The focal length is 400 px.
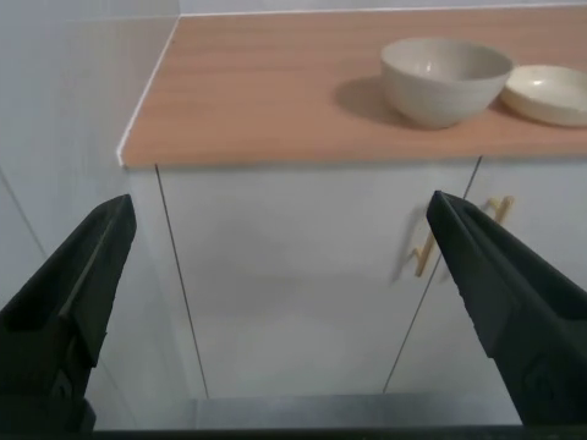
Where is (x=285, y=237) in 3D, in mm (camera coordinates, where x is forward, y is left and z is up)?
(551, 12, -25)

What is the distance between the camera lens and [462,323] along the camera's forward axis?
77.2 centimetres

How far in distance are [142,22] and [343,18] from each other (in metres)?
0.475

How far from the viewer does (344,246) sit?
58.0 centimetres

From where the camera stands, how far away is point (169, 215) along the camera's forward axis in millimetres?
491

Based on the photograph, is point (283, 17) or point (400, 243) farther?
point (283, 17)

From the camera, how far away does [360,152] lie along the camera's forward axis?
0.449 metres

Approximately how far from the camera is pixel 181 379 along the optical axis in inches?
29.22

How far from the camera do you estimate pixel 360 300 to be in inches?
26.86

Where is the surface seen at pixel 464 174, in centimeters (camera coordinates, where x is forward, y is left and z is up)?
(51.4, -20.9, 5.6)

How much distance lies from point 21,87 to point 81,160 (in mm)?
91

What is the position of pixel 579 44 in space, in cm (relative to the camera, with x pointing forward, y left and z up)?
(78.7, -52.3, 32.4)

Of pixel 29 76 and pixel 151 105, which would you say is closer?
pixel 29 76

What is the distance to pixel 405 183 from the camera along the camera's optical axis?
0.512 metres

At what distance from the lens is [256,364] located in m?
0.800

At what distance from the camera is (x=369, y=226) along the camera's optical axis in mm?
558

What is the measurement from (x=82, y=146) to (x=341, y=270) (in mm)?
408

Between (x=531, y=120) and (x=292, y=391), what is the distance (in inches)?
28.26

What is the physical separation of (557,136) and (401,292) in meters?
0.317

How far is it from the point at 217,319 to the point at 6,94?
50.1 cm

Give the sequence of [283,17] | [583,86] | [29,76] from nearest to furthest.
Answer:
[29,76]
[583,86]
[283,17]

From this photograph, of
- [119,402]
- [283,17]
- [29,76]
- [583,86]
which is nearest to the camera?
[29,76]
